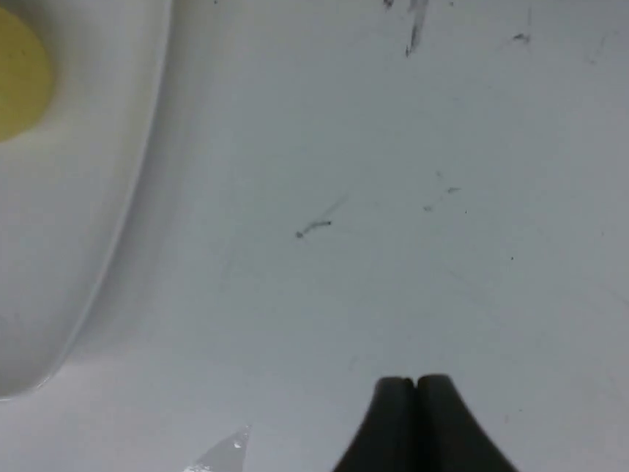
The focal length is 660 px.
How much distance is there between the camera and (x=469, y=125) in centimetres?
27.7

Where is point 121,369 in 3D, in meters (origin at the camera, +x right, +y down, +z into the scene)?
(-0.085, 0.059, 0.302)

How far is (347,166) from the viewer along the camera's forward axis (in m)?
0.28

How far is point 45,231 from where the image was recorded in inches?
11.82

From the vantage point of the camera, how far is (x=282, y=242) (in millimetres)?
290

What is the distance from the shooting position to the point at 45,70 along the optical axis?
0.916ft

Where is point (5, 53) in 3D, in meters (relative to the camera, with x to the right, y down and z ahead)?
(-0.119, -0.070, 0.270)

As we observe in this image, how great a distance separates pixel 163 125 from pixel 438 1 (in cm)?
12.8

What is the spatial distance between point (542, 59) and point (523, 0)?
0.03 m

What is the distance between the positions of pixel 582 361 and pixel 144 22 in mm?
233

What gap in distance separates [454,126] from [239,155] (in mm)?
93

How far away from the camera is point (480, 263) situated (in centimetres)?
27.9

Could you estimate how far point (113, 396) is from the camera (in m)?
0.30

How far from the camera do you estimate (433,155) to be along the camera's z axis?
280mm

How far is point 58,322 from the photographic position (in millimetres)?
301

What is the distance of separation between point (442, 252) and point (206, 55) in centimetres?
13.1

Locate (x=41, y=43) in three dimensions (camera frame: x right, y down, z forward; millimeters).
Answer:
(-109, -77, 281)
